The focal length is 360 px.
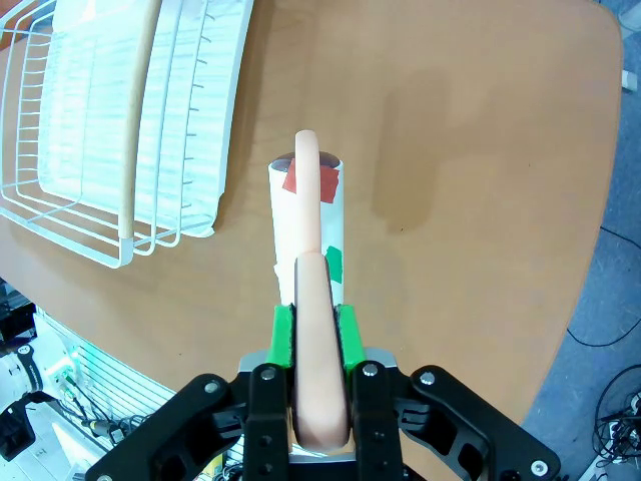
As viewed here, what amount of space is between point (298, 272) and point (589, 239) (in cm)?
28.4

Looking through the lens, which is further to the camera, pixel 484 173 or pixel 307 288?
pixel 484 173

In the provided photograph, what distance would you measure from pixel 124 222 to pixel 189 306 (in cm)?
21.2

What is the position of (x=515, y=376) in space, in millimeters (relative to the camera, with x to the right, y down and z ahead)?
(205, 135, 332)

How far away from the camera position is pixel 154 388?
63.1 cm

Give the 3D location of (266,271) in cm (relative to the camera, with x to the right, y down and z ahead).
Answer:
(-6.1, 2.6, 40.8)

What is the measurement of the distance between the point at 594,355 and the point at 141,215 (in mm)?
1491

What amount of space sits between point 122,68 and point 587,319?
1489 millimetres

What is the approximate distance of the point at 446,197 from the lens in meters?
0.324

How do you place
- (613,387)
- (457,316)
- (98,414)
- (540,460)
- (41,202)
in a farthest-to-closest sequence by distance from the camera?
(613,387) > (98,414) > (41,202) > (457,316) > (540,460)

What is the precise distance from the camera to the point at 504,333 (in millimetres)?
328

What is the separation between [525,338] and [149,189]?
47.4cm

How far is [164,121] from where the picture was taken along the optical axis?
40.0 centimetres

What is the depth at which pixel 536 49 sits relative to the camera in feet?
0.841

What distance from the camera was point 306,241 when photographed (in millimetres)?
185

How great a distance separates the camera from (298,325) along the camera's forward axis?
0.473 ft

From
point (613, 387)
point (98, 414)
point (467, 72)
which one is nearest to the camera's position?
point (467, 72)

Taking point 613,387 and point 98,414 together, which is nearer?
point 98,414

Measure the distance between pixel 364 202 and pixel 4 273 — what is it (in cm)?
93.9

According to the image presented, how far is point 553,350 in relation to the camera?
1.019ft

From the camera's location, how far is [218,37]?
0.336 metres

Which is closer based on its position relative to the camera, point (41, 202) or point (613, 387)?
point (41, 202)

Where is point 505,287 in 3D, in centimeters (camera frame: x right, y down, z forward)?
(17.7, 3.8, 32.0)
